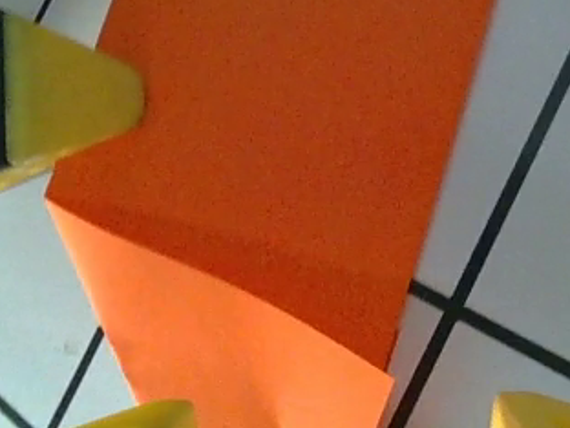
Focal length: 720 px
- Give the depth of the paper at pixel (289, 161) relative to the camera.
- Close to 192 millimeters.
- Estimate how far pixel (457, 174) lies from the paper at pixel (289, 161) in the physical scene.
- That's roughly 45 millimeters.
- Does pixel (209, 163) appear deeper in the image than pixel (28, 363)?
- No.
- When you look at this picture and think about how far things are from the camera, which would you say is nearer, pixel (24, 348) or pixel (287, 139)?
- Pixel (287, 139) is the nearer one.
- Would you say pixel (337, 421) lies more than 100 millimeters from where the camera is?
- Yes.
- How far is pixel (457, 174) from where the picture was taken?
- I'd estimate 189 millimeters.
- Pixel (567, 282): more than 300 millimeters from the lens or not?
- No.
